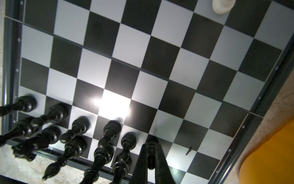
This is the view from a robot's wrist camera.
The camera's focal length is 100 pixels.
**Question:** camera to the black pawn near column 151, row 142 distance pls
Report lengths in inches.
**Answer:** I'd estimate 4.2 inches.

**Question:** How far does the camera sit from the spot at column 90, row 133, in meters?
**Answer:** The depth is 0.110 meters.

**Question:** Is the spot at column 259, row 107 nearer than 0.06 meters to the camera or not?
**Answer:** No

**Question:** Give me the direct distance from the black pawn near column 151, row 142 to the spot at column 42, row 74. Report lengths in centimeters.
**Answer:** approx 12.4 centimeters

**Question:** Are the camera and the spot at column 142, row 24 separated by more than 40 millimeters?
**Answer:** Yes

